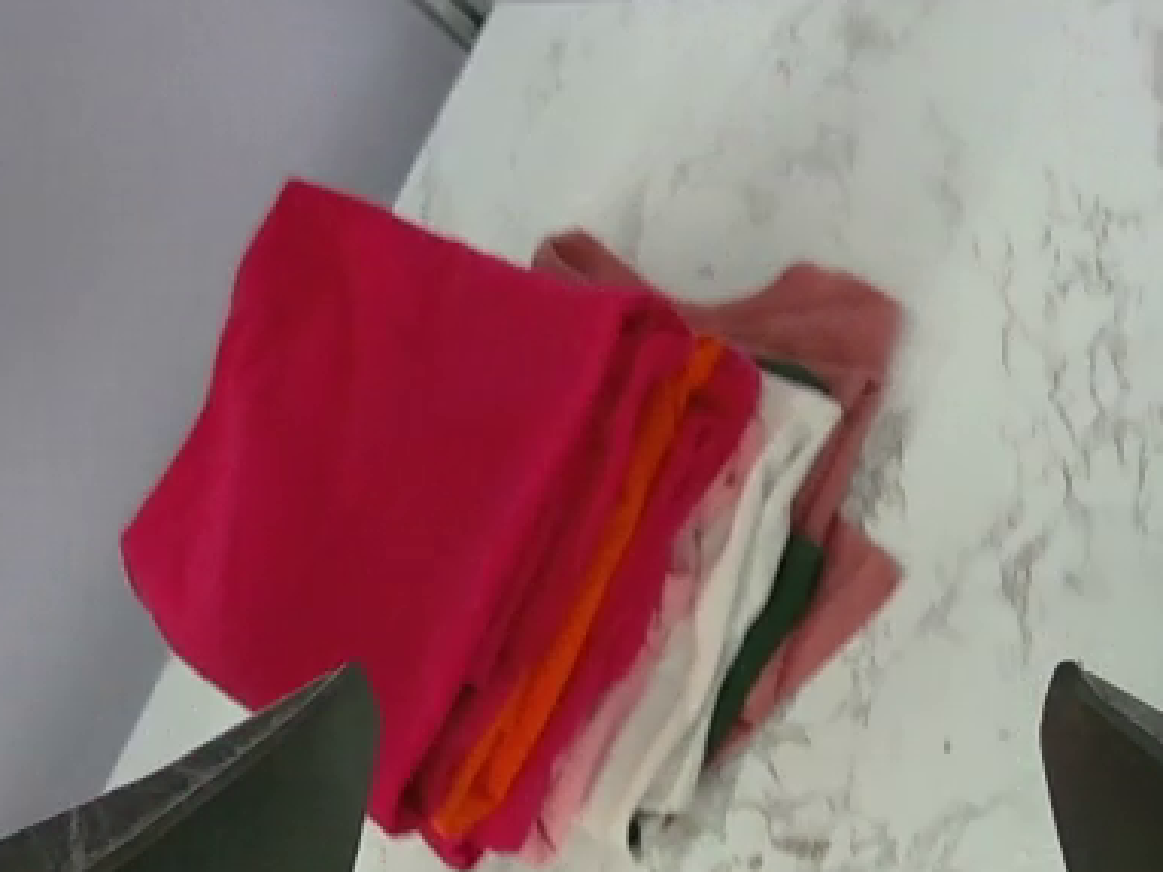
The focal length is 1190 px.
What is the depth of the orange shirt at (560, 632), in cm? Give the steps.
True span ≈ 21.6 cm
Edge pixels: (455, 835), (712, 342)
Span in the image = √((712 − 455)² + (835 − 342)²) = 556 px
Depth = focal length × true span / span in the image = 1190 × 21.6 / 556 = 46.2 cm
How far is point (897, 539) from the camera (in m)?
0.493
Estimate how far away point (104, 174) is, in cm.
69.8
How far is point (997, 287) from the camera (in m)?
0.508
